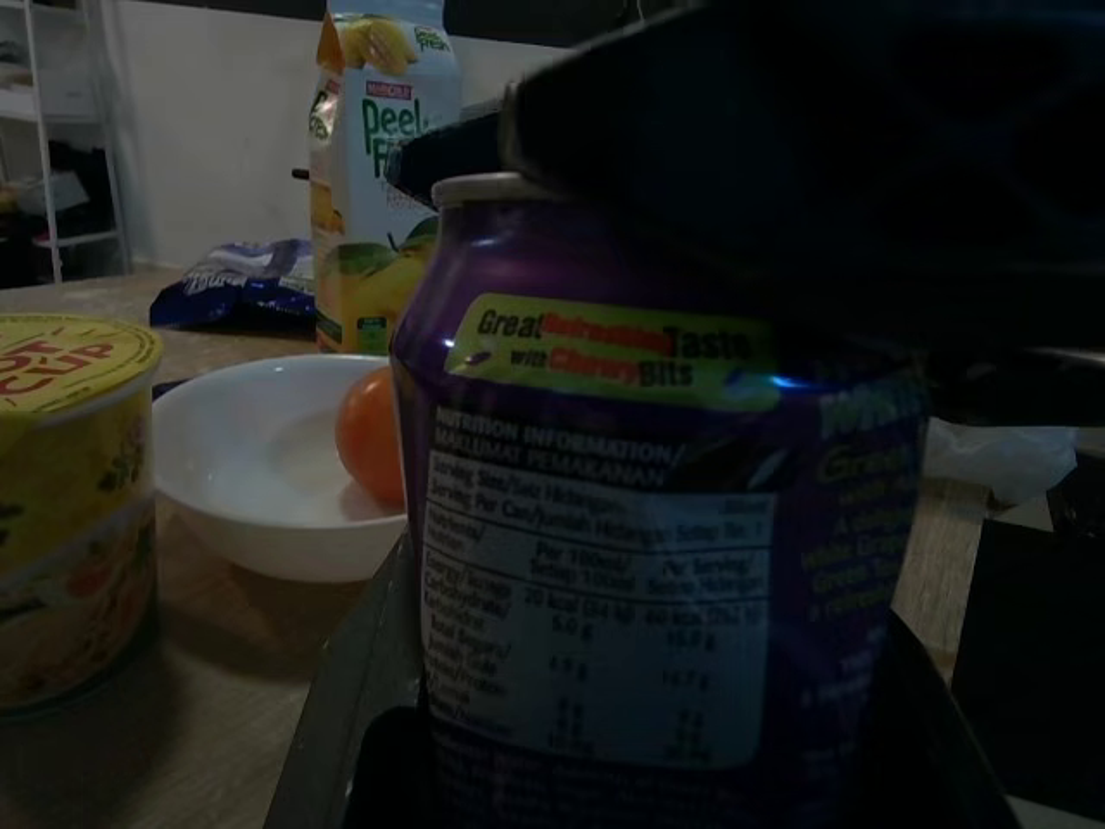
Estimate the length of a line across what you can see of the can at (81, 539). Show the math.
Physical size: about 12.6 cm
Edges: (81, 318), (81, 695)
Size in the image = 695 - 318 = 377 px
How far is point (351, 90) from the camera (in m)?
0.389
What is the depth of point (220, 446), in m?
0.316
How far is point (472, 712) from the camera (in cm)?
6.0
